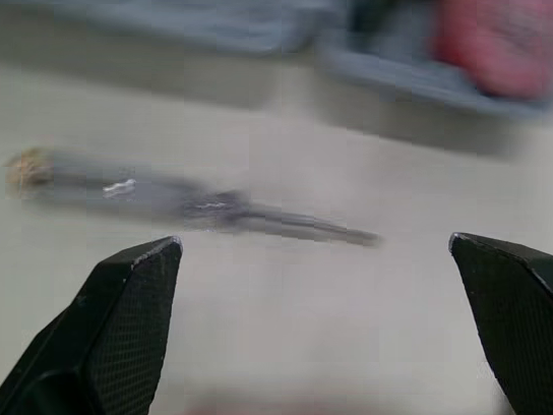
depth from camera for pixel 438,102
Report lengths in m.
~0.153 m

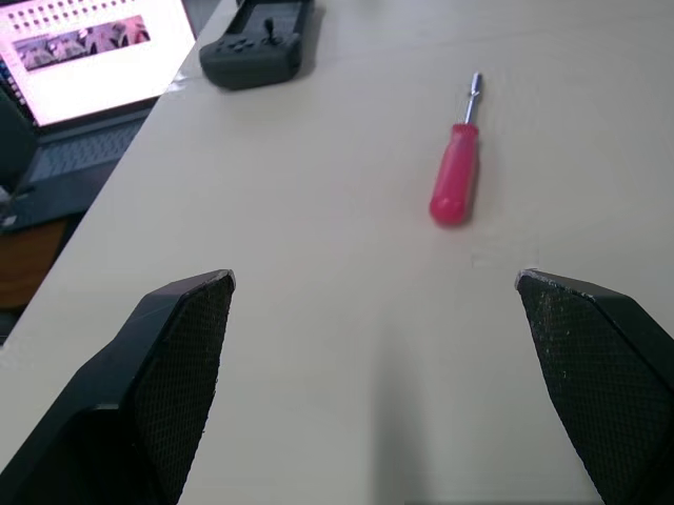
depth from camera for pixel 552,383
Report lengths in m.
~0.086 m

